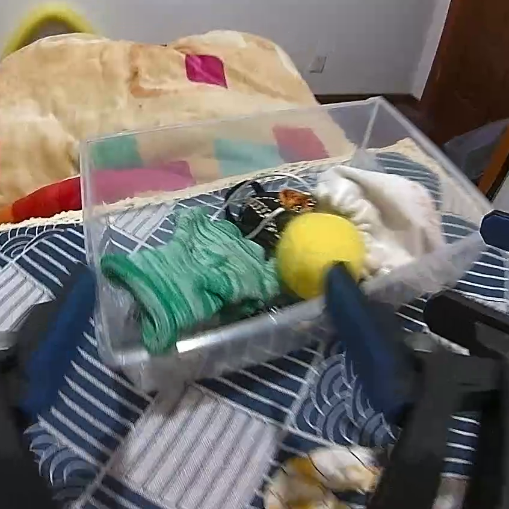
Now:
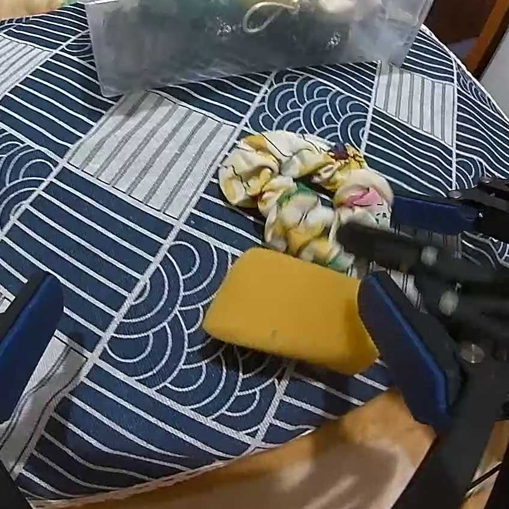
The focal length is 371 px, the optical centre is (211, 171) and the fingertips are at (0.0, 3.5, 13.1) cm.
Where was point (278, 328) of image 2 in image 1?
out of view
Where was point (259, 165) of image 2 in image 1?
[304, 496]
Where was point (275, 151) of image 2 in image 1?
[320, 478]
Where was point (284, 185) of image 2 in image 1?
out of view
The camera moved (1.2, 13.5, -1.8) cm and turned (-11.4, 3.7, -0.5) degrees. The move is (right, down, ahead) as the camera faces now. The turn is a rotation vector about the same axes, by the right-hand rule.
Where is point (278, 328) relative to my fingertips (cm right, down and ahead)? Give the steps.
Same point in image 1: out of view, so can't triangulate
Depth by eye ≈ 11.5 cm
Right of the camera ≈ 2.2 cm
Down from the camera ≈ 5.2 cm
From the fingertips = (right, down, depth) - fingertips = (2.2, 5.2, 11.5) - (0.0, 3.5, 13.1) = (2.2, 1.7, -1.6) cm
Is that point where the fingertips would close? maybe
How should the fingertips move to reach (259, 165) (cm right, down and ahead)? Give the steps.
Same point in image 1: (304, 496)
Lens distortion: too large to triangulate
Depth by eye ≈ 17.8 cm
Right of the camera = (x - centre x) * depth / focal length = (259 - 211) * 17.8 / 371 = 2.3 cm
Down from the camera = (y - centre y) * depth / focal length = (165 - 171) * 17.8 / 371 = -0.3 cm
From the fingertips = (right, down, depth) - fingertips = (2.3, -0.3, 17.8) - (0.0, 3.5, 13.1) = (2.3, -3.8, 4.7) cm
Is that point where the fingertips would close? no
